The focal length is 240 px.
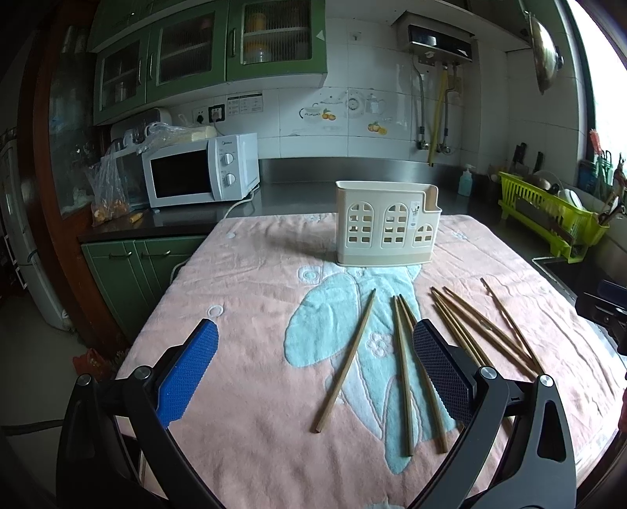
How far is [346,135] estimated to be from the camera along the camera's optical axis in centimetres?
108.0

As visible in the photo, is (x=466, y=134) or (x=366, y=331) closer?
(x=366, y=331)

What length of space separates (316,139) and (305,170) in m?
0.17

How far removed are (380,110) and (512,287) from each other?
3.351 ft

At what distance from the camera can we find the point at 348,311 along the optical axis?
335 millimetres

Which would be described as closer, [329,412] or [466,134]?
[329,412]

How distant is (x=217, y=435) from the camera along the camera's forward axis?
0.17 m

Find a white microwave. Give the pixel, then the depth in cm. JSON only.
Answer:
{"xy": [200, 174], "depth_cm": 79.1}

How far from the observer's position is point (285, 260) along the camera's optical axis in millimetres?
456

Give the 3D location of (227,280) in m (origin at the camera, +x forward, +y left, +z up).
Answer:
(0.397, 0.153, -0.048)

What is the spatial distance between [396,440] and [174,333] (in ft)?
1.00

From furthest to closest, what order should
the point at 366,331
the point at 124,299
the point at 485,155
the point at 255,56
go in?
the point at 485,155 > the point at 124,299 > the point at 255,56 > the point at 366,331

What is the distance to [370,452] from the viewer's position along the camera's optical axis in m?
0.16

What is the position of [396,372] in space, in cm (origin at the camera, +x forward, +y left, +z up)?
(24.2, -9.2, -13.7)

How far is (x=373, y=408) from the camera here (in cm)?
20.5

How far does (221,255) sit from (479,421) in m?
0.50

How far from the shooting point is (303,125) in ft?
3.44

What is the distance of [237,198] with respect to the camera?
2.769ft
